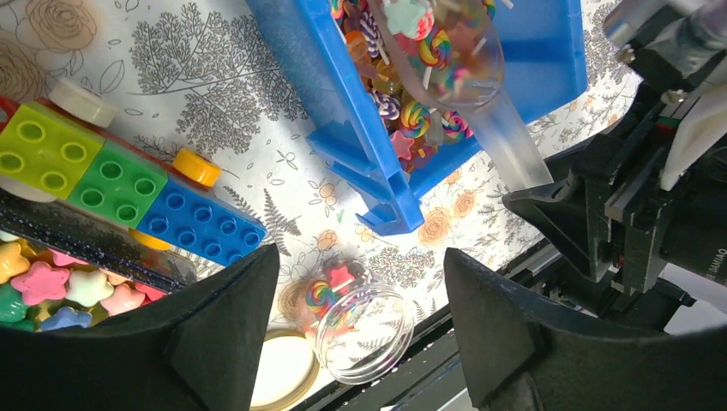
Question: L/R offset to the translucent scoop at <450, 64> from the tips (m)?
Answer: I'd say 0.051 m right.

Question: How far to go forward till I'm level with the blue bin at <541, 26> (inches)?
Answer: The blue bin at <541, 26> is 5.7 in ahead.

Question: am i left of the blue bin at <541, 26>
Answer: yes

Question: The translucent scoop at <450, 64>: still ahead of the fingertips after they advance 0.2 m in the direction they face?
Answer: no

